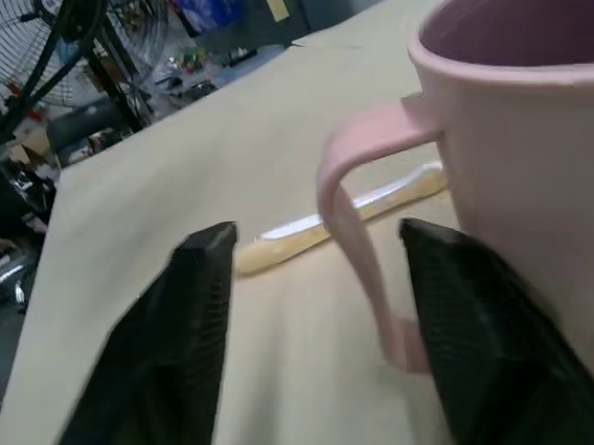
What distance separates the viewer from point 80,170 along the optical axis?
0.581 metres

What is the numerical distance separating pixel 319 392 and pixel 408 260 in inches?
2.63

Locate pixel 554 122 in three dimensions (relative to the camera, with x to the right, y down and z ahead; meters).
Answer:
(0.038, -0.015, 0.060)

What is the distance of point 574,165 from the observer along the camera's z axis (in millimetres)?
63

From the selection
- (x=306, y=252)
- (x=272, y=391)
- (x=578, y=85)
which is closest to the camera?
(x=578, y=85)

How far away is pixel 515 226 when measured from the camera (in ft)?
0.243

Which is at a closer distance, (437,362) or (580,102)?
(580,102)

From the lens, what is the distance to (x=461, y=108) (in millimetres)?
71

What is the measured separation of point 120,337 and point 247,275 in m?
0.143

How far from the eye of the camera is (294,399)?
145 mm

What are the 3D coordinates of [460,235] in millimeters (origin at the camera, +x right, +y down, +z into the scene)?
(34, 3, 85)

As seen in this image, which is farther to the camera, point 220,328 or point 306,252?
point 306,252

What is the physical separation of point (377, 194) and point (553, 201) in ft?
0.435

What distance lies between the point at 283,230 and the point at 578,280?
0.487ft

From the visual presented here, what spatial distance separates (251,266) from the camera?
208 millimetres

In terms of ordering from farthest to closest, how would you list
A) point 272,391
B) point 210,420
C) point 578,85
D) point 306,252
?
point 306,252, point 272,391, point 210,420, point 578,85

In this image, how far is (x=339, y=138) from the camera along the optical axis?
0.304 feet

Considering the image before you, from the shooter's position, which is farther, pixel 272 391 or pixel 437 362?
pixel 272 391

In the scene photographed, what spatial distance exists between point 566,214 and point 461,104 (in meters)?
0.025

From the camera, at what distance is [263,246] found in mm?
208

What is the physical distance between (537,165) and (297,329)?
0.124 m

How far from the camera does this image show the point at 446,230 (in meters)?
0.091

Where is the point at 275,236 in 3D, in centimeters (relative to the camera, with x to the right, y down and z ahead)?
(-1.1, 0.7, 20.8)
